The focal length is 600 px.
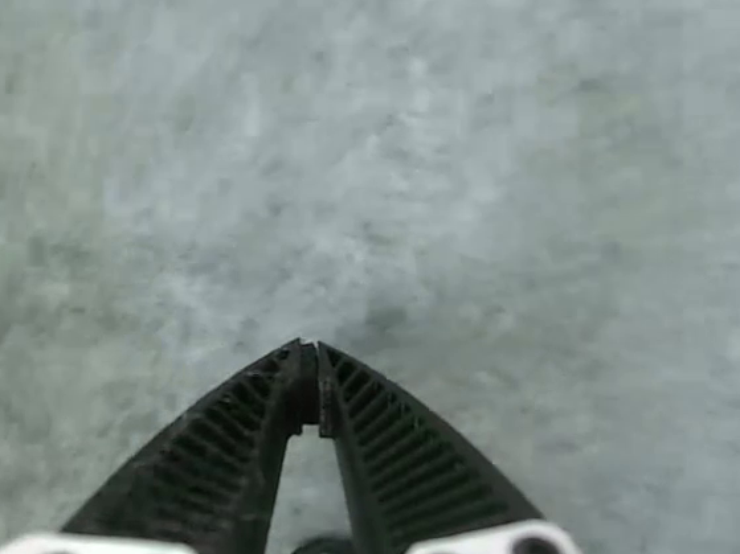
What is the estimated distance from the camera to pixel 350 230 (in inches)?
6.05

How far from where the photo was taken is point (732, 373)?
0.519ft

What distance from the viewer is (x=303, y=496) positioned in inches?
5.82

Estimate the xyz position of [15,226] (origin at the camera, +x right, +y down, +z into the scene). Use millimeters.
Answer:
(-88, -12, 148)

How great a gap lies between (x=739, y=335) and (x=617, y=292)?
1.32 inches

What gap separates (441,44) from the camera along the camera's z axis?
0.524 feet

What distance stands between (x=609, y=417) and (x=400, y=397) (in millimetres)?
71

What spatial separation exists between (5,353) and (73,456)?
0.098 ft

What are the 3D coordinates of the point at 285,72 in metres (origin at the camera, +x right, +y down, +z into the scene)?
(-0.022, -0.053, 0.155)

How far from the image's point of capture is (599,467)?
154mm

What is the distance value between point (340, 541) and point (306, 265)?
0.223 feet

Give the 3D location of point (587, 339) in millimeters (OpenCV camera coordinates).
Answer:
(56, 16, 157)

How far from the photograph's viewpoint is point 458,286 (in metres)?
0.155

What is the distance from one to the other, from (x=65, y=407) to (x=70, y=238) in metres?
0.041

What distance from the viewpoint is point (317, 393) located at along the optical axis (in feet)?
0.409

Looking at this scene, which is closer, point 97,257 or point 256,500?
point 256,500

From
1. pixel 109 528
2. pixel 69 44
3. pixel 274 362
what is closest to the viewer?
pixel 109 528

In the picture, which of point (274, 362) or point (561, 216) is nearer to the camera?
point (274, 362)

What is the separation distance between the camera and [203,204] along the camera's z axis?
151mm

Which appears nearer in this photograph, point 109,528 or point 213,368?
point 109,528

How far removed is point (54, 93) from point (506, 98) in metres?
0.116

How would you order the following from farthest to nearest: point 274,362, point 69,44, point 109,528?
point 69,44, point 274,362, point 109,528

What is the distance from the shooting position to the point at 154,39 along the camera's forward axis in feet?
0.503
